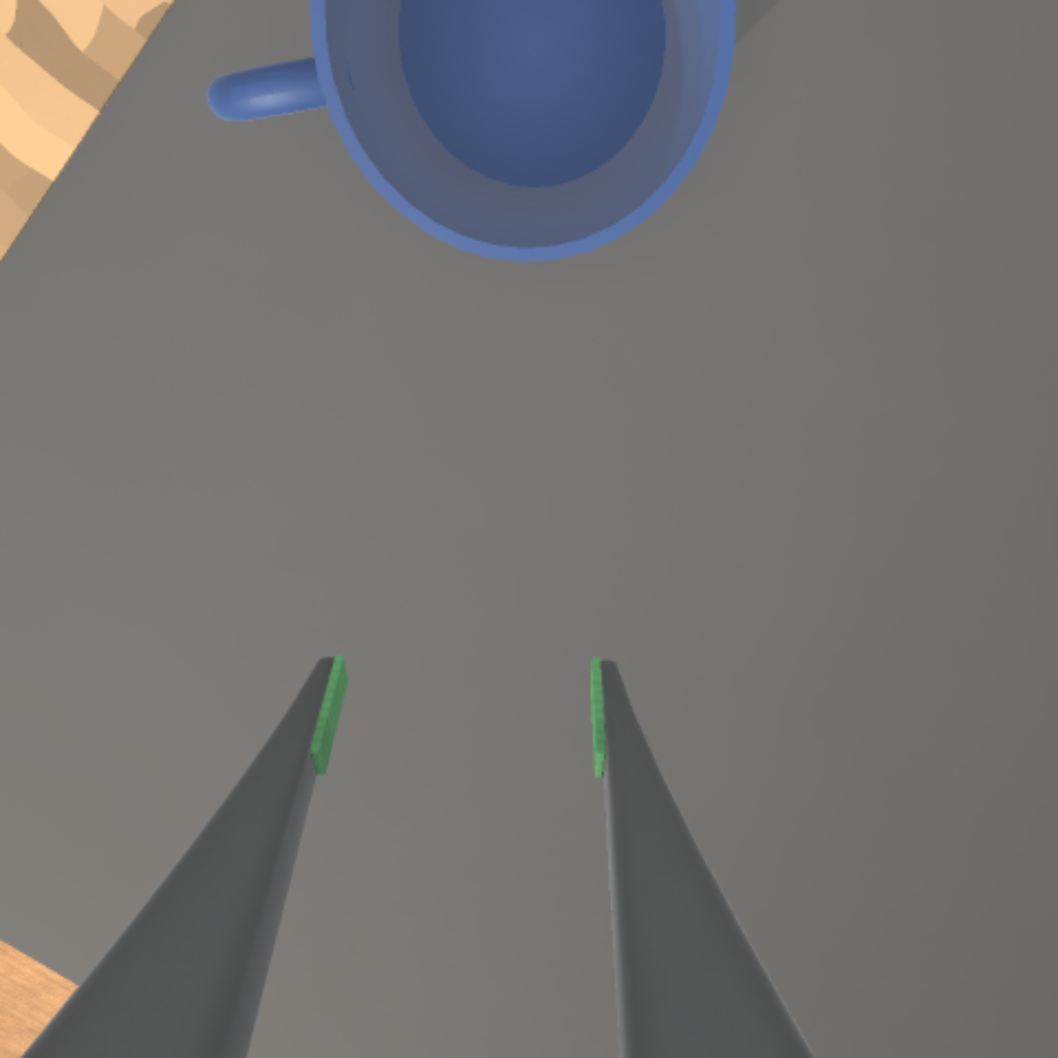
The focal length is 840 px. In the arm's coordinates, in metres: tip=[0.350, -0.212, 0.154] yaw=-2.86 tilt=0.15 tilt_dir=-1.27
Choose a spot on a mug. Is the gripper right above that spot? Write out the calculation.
Mug: pixel (510, 111)
Where the gripper would land: (517, 300)
Error right in the picture ≈ -0.002 m
Error up in the picture ≈ 0.058 m
Picture right, in the arm's axes = (cos(yaw), sin(yaw)) = (cos(-2.86), sin(-2.86)) = (-0.961, -0.278)
Picture up, in the arm's axes = (-sin(yaw), cos(yaw)) = (0.278, -0.961)
Move = error right × picture right + error up × picture up = -0.002 × (-0.961, -0.278) + 0.058 × (0.278, -0.961) = (0.018, -0.055) m
New position = tip + move = (0.350, -0.212) + (0.018, -0.055) = (0.368, -0.267) m
Length of the move = √(0.018² + (-0.055)²) = 0.058 m
Lined up (within 0.02 m)? 0.058 ≥ 0.02, so no
